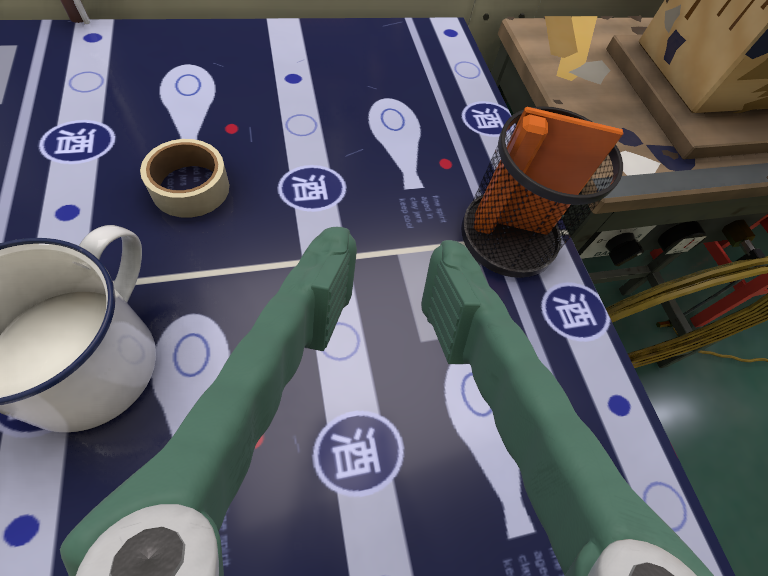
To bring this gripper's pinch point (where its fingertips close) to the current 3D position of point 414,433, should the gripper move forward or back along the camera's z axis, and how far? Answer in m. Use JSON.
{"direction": "forward", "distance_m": 0.110}

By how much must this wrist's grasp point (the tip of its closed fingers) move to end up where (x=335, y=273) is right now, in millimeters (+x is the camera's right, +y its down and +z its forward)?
(-18, 1, -32)

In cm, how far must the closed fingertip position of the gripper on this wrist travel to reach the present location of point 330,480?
15.6

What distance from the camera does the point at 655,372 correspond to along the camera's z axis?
130.7 centimetres

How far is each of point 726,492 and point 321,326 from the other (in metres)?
1.466

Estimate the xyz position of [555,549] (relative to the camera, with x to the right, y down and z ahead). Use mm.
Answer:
(36, 55, 94)

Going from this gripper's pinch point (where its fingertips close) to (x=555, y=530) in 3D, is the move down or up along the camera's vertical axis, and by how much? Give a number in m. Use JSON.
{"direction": "down", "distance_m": 0.058}

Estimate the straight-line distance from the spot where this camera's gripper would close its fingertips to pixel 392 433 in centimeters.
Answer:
14.7

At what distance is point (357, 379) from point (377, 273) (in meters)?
0.085

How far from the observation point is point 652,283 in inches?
51.16

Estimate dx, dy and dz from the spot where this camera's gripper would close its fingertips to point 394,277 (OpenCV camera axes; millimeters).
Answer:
(6, -2, 165)

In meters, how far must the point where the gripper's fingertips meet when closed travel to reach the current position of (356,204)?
0.206

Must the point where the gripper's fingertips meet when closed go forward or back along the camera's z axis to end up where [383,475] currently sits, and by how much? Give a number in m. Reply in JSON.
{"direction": "forward", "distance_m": 0.095}

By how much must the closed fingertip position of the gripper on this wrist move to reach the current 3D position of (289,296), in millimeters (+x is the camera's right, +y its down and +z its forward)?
(-31, 9, -44)

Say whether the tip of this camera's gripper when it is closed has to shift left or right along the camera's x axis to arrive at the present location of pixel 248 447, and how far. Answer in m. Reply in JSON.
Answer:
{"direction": "left", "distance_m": 0.032}

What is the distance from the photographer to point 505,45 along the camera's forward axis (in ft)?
1.760

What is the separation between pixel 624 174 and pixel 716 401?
120.8cm

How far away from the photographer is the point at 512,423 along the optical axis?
0.114 meters

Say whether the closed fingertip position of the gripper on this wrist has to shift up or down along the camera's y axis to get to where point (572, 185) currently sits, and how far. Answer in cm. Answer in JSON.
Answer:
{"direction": "up", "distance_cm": 6.8}

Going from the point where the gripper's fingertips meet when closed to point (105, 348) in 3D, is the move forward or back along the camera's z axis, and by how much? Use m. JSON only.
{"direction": "forward", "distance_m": 0.048}
